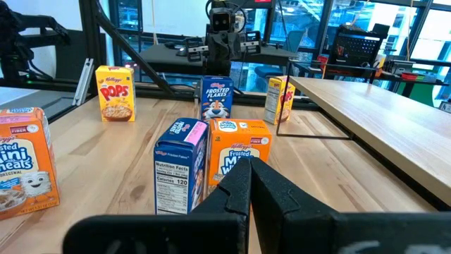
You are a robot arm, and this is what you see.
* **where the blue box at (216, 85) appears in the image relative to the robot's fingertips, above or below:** above
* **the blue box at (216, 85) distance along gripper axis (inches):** 17.0
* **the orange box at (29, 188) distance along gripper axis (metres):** 0.132
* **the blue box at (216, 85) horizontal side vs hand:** left
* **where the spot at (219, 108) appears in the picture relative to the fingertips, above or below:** above
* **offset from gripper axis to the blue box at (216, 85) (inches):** 1.7 left and 1.5 down
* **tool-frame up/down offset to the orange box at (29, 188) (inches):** 4.2 down
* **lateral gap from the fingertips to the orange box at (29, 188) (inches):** 9.9 left
